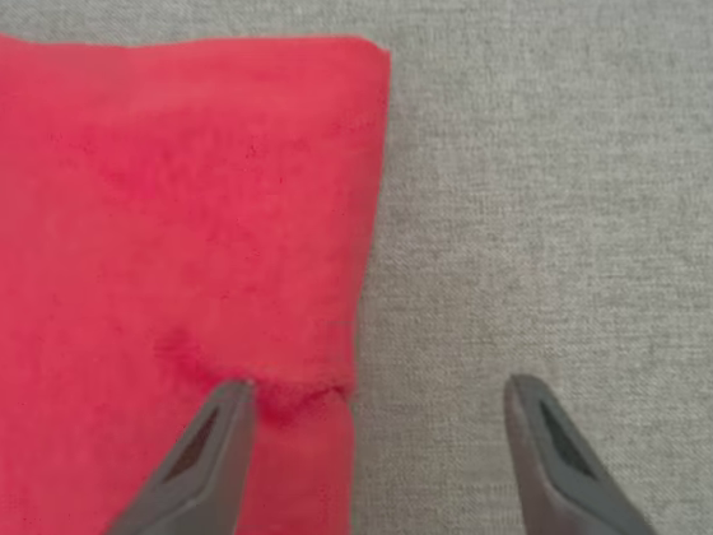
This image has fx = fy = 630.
**How far back from the lens is the spot at (298, 199)?
Options: 59mm | 145mm | 92mm**
145mm

**What depth does the camera see the spot at (551, 142) at?
Options: 82mm | 41mm | 165mm | 331mm**
165mm

**Estimate the true distance between the spot at (551, 142) and the spot at (527, 236).**
26mm

